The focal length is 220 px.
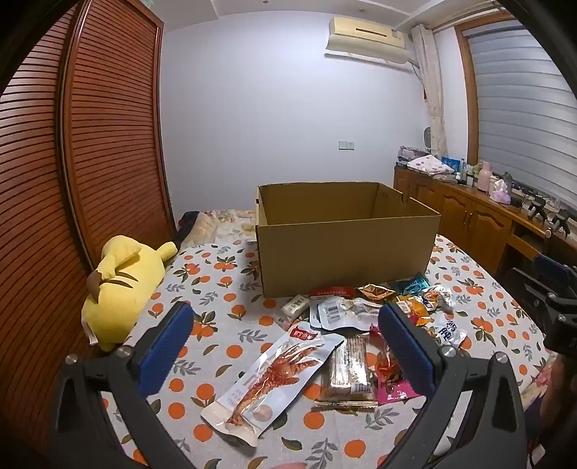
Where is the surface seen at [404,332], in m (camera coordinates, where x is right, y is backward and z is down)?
(0.050, -0.079, 0.039)

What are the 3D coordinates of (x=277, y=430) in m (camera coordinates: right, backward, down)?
(-0.009, -0.154, 0.183)

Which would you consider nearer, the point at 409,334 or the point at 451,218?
the point at 409,334

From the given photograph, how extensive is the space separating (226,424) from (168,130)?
7.772ft

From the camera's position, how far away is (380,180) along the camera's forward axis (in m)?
2.238

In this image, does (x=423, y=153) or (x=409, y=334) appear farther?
(x=423, y=153)

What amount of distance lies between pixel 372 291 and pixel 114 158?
3.291ft

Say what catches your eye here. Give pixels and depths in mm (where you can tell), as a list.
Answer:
- brown bar packet [348, 368]: 198 mm
- orange-print sheet [224, 281]: 378 mm
- yellow plush toy [119, 285]: 427 mm
- open cardboard box [346, 249]: 310 mm
- slatted wooden wardrobe [90, 144]

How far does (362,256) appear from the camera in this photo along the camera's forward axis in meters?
0.321

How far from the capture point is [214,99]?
5.689ft

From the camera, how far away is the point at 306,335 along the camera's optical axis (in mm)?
252

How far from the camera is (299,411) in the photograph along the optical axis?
17.3cm

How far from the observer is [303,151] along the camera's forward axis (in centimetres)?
205.5

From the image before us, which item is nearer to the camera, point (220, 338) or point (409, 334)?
point (409, 334)

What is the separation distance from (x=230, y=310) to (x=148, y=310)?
14.4cm

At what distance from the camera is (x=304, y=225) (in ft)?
0.932

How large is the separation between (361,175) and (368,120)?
0.603 meters

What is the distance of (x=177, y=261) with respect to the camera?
438 mm
